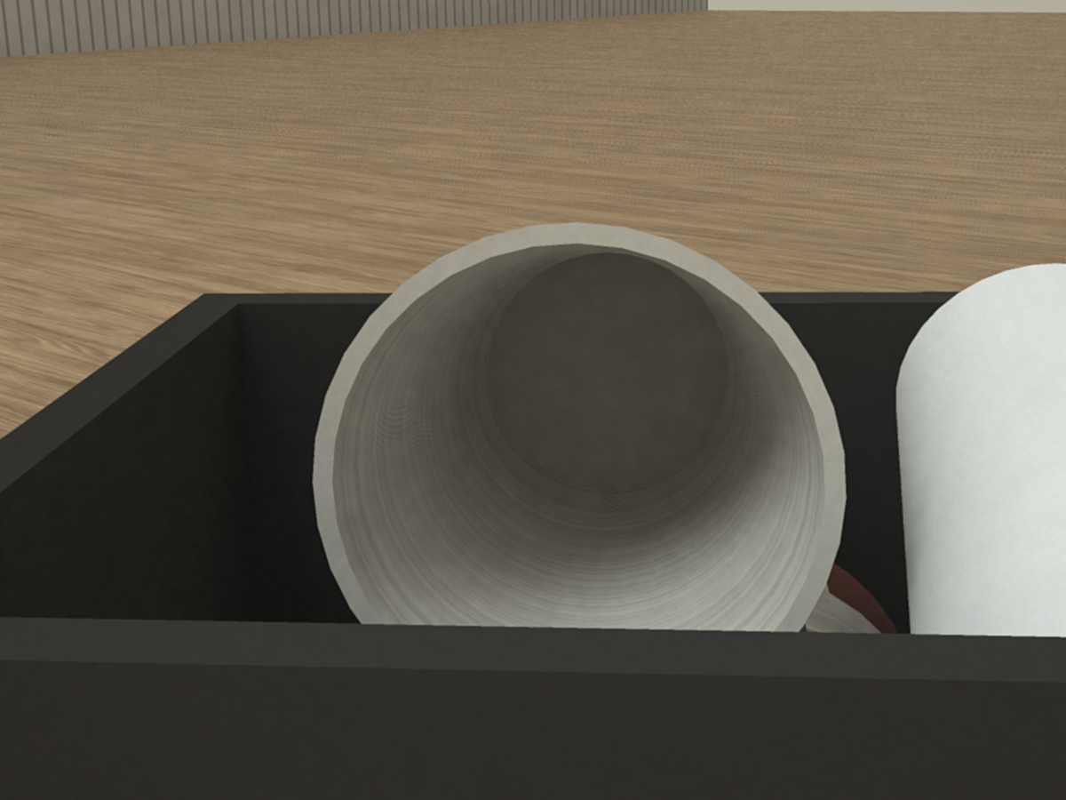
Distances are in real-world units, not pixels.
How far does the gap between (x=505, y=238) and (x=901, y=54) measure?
292.0 centimetres

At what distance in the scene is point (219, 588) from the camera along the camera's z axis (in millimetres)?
345

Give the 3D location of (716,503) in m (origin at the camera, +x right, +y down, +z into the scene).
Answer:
(0.034, 0.019, 0.285)

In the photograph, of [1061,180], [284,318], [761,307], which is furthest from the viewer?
[1061,180]

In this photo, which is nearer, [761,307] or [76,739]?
[76,739]

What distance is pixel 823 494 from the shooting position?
0.730 feet

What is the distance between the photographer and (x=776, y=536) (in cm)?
24.6

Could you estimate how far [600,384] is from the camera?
315 millimetres

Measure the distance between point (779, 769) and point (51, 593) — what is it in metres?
0.135

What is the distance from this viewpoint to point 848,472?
0.356 m

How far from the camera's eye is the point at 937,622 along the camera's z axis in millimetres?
217

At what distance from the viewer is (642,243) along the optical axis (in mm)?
217

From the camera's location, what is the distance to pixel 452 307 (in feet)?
0.844

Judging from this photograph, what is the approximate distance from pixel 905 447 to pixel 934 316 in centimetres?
3.1

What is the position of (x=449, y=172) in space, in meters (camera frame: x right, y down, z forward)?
(-0.080, -0.218, 1.464)

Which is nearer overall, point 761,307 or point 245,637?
point 245,637

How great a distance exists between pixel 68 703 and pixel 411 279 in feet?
0.256

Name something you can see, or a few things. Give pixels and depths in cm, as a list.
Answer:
- cup (579,444): 31.8 cm
